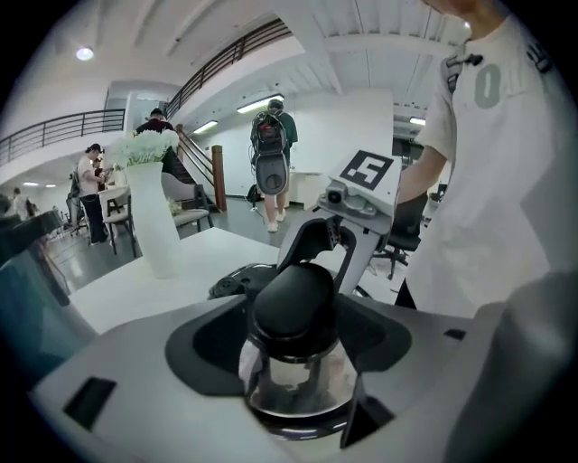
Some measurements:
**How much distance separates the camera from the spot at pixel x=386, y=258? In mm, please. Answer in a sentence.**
From where the picture was taken, the spot at pixel x=386, y=258 is about 1439 mm away.

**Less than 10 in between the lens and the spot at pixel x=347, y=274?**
Yes.

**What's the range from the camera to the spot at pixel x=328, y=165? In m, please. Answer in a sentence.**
Relative to the camera, the spot at pixel x=328, y=165 sits at a depth of 2.495 m.

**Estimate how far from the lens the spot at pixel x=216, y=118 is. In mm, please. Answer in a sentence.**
From the lens, the spot at pixel x=216, y=118 is about 3060 mm away.

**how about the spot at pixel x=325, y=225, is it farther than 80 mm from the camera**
Yes.

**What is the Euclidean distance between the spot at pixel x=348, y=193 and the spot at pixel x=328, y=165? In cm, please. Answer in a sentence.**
A straight line from the spot at pixel x=348, y=193 to the spot at pixel x=328, y=165 would be 270.3 cm long.

